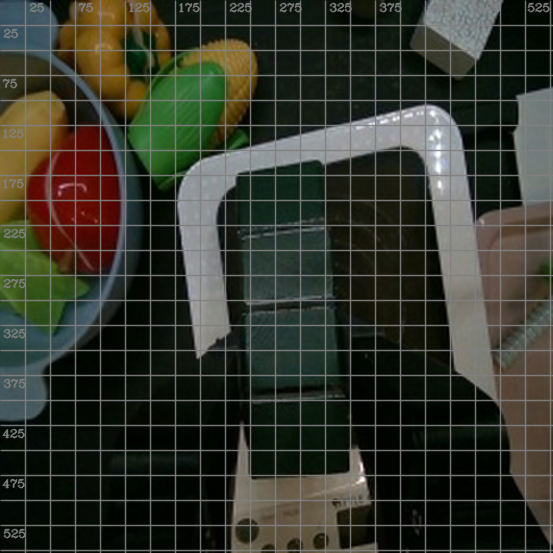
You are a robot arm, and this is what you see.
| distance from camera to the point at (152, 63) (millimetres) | 187 |
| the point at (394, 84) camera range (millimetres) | 196 |
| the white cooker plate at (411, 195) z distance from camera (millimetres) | 167 |
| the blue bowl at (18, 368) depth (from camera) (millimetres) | 157 |
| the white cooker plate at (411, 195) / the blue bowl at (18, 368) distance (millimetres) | 198 |
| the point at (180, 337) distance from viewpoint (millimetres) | 199 |
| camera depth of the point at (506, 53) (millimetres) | 193 |
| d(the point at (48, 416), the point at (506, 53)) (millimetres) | 314 |
